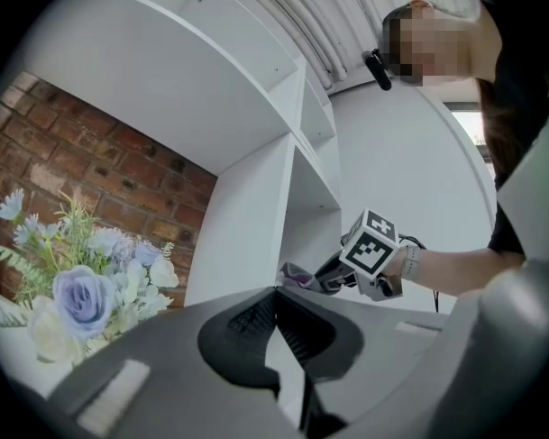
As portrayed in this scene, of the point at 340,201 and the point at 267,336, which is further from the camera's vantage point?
the point at 340,201

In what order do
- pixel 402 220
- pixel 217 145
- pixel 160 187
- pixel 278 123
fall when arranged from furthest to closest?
pixel 402 220 > pixel 160 187 > pixel 217 145 > pixel 278 123

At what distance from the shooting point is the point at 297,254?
415mm

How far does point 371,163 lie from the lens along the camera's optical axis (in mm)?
672

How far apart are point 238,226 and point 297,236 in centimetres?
28.1

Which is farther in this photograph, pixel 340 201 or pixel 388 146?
pixel 388 146

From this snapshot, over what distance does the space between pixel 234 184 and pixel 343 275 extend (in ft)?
0.830

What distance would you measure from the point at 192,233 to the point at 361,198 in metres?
0.780

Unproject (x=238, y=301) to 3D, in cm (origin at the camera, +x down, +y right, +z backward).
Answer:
(5.2, -2.3, -7.6)

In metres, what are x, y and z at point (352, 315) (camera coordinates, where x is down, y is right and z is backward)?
(0.051, 0.041, -0.057)

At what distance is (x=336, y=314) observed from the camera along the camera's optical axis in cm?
6.0

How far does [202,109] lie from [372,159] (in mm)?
892

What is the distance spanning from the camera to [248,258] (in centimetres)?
15.5

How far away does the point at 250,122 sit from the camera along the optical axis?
0.181 meters

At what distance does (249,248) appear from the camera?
0.524 ft

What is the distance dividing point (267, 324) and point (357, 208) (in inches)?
28.96

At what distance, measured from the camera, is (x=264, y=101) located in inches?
5.80

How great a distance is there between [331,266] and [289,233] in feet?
0.664

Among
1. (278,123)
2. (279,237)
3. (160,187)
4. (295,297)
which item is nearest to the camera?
(295,297)

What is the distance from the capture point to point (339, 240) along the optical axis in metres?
0.346

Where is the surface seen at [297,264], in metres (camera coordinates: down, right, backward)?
(0.140, 0.069, -0.404)

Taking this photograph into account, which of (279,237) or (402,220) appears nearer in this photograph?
(279,237)

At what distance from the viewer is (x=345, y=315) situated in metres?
0.058
